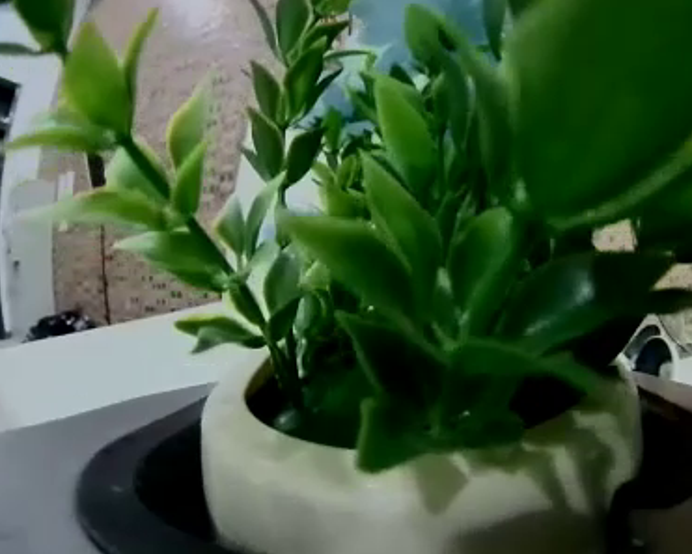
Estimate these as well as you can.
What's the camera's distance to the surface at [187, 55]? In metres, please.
Depth: 2.010 metres.

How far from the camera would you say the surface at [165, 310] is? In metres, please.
2.171 metres.

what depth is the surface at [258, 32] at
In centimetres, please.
Around 179.2 centimetres.

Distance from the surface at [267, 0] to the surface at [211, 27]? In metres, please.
roughly 0.556 metres

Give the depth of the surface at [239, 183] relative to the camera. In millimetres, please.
Estimated at 1751 millimetres.

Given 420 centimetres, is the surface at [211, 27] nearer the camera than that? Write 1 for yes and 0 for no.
1

